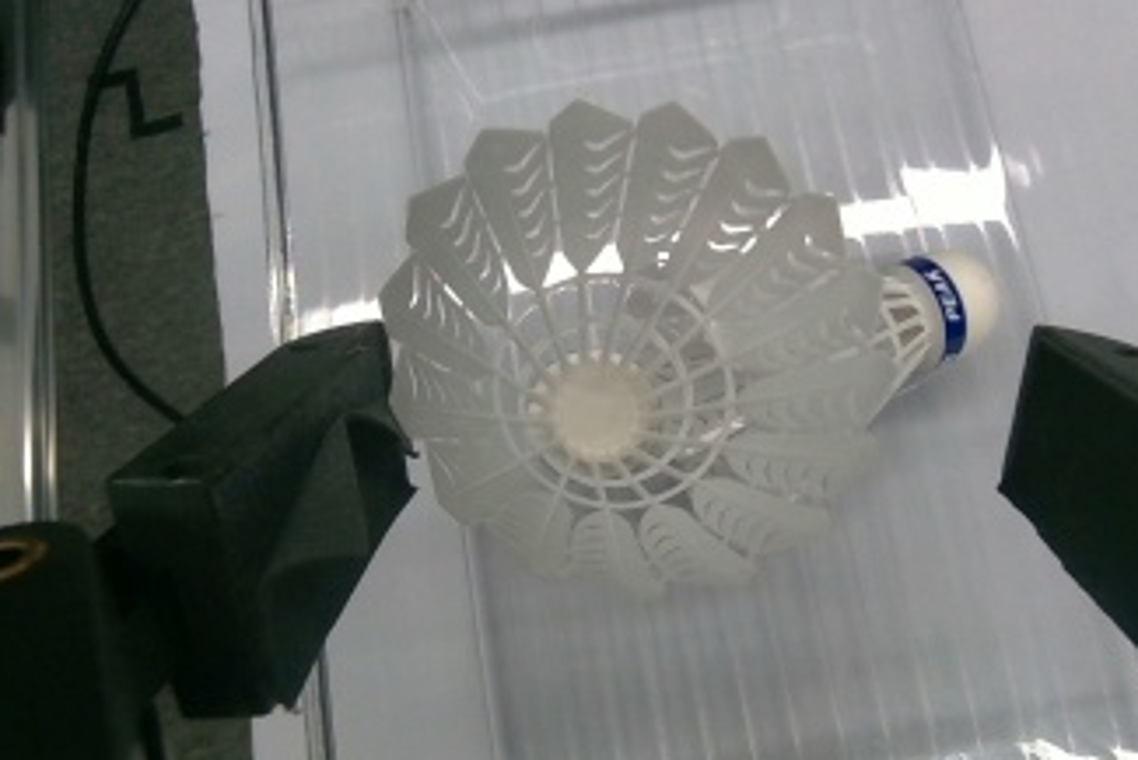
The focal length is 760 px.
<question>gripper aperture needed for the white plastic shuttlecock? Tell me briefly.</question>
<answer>Close to 7.3 centimetres.</answer>
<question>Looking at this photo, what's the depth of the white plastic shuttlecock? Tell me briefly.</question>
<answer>Around 10.8 centimetres.</answer>
